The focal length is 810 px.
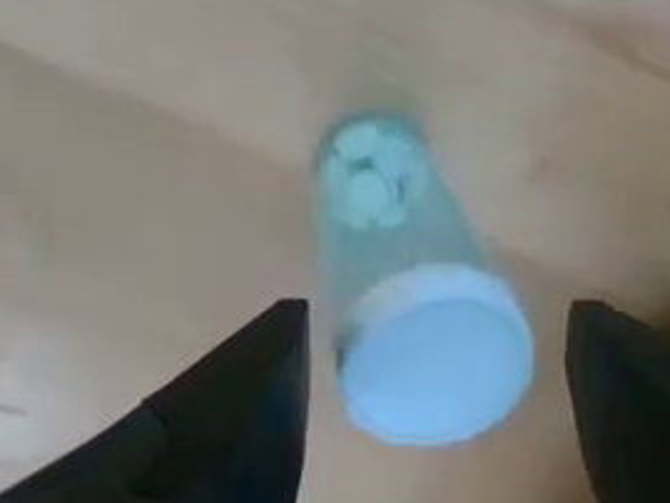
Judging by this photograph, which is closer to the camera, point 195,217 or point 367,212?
point 367,212

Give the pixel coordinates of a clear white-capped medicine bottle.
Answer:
(382,188)

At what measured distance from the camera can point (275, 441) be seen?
82mm

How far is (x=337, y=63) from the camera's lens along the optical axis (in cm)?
14.3

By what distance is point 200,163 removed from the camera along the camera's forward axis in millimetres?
152

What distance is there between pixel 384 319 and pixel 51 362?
0.10 meters

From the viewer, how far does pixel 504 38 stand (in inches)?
5.67

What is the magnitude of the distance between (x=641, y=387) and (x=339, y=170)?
7.4 cm

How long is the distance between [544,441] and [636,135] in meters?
0.08

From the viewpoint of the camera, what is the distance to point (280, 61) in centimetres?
14.2

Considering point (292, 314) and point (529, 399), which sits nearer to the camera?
point (292, 314)

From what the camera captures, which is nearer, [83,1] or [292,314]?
[292,314]

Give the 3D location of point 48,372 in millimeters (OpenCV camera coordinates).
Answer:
(-60, 25, 174)

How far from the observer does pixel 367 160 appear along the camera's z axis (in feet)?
0.47

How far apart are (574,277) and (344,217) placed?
65 mm

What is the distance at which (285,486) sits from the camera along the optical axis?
8.7cm

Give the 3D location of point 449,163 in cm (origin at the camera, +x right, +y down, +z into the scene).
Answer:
(2.3, -1.7, 15.5)

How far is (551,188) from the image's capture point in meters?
0.16
